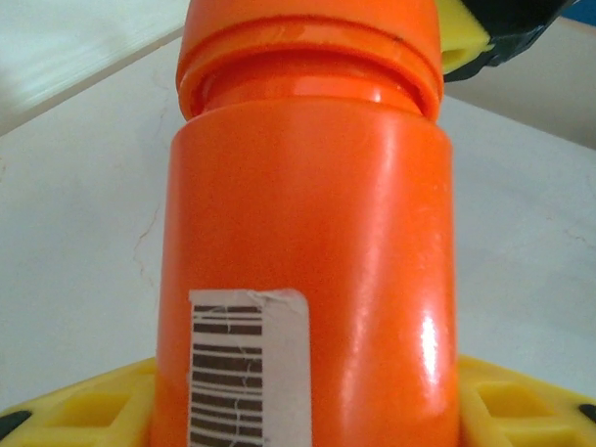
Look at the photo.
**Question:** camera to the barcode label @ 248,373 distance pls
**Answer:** 0.053 meters

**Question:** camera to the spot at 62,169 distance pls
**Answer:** 0.412 meters

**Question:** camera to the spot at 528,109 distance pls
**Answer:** 0.601 meters

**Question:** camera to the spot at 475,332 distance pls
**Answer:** 0.343 meters

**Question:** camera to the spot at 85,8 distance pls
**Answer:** 0.480 meters

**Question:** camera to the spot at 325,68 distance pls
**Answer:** 0.061 meters

